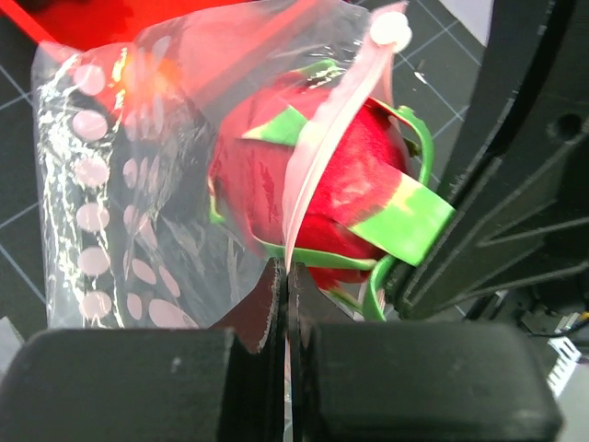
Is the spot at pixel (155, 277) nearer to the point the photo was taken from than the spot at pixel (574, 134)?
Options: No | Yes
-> No
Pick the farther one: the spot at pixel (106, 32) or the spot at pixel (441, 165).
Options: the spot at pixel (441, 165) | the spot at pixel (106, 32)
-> the spot at pixel (441, 165)
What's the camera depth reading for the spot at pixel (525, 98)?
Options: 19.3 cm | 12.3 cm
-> 12.3 cm
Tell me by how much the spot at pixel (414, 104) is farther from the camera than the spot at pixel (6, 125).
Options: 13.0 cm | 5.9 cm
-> 13.0 cm
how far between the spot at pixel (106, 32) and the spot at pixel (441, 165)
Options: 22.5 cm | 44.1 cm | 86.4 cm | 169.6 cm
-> 44.1 cm
